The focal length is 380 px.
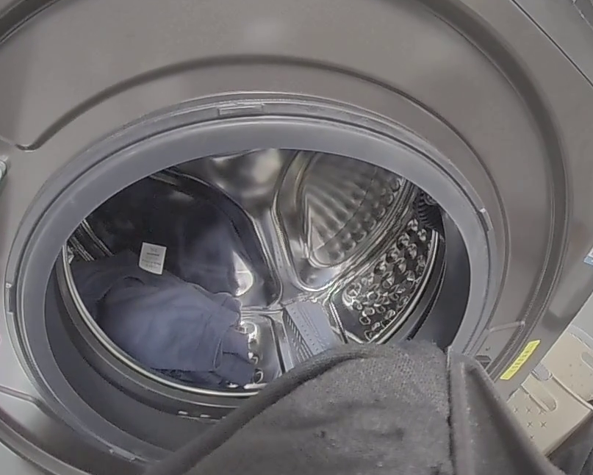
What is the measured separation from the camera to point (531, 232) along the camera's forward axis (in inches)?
10.10

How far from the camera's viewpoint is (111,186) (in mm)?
180

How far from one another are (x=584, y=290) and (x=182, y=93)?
0.389 meters

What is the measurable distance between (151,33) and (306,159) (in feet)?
1.186

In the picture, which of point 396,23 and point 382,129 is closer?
point 396,23

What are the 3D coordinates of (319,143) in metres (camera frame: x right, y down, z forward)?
(0.010, -0.045, 0.182)

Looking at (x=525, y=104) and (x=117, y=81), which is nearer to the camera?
(x=117, y=81)

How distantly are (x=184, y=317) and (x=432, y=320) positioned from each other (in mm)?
252

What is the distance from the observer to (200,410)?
373 millimetres

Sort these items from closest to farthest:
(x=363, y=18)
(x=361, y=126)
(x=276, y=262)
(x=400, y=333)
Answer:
(x=363, y=18) < (x=361, y=126) < (x=400, y=333) < (x=276, y=262)

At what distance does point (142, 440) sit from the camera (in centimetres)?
30.0

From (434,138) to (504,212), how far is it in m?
0.091

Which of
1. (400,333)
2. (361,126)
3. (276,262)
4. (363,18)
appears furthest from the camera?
(276,262)

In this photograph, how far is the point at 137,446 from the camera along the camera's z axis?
296 millimetres

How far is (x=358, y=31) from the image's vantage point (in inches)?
6.34

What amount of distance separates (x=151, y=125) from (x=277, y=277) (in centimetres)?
46.3

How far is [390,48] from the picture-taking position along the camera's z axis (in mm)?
168

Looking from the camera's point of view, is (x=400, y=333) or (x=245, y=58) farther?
(x=400, y=333)

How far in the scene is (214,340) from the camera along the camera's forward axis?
401 mm

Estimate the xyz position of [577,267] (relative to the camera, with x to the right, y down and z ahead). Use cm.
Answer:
(25.2, 3.9, 29.0)

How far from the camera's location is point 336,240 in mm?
613

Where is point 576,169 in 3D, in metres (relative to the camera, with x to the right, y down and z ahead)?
(0.200, -0.043, 0.223)

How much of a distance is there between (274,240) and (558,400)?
586 mm
